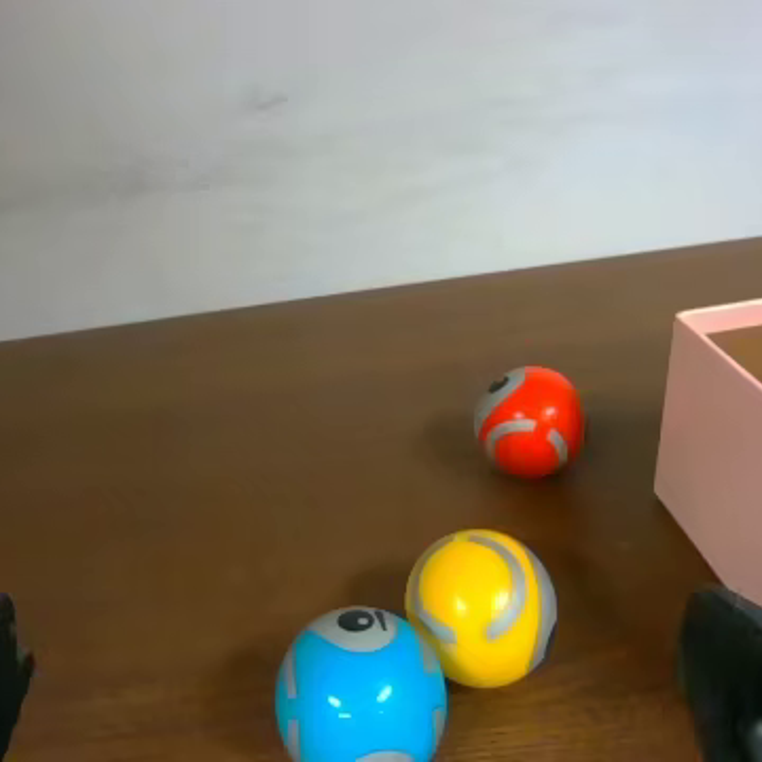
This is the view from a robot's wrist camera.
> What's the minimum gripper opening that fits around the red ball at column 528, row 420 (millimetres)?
My estimate is 55 mm.
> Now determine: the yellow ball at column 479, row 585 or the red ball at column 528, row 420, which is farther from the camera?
That would be the red ball.
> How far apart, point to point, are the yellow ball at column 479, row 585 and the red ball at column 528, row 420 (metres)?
Roughly 0.120 m.
